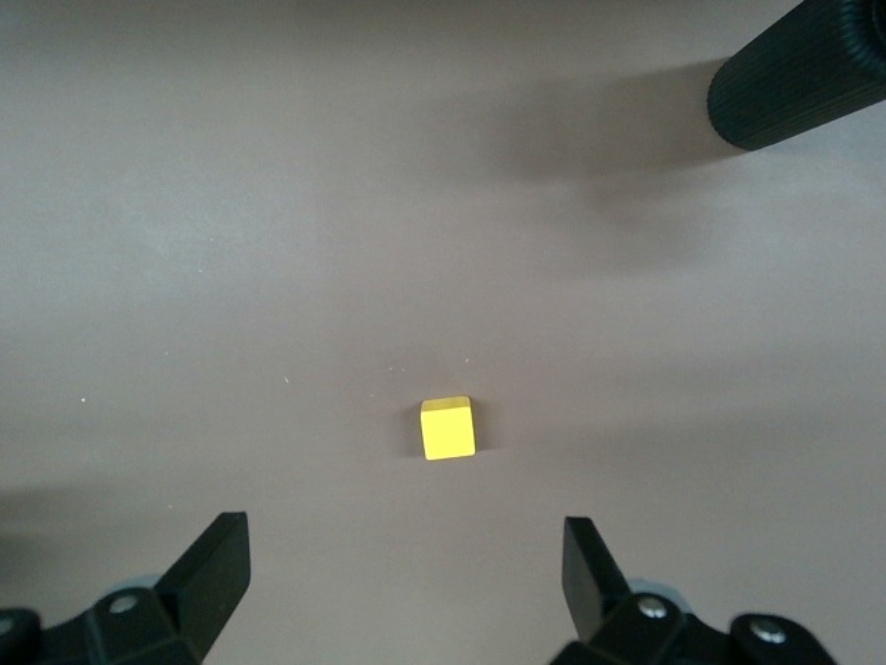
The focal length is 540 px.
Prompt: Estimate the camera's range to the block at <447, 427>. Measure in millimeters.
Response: It's roughly 521 millimeters from the lens.

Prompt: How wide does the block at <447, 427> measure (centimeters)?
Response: Best guess: 5.1 centimeters.

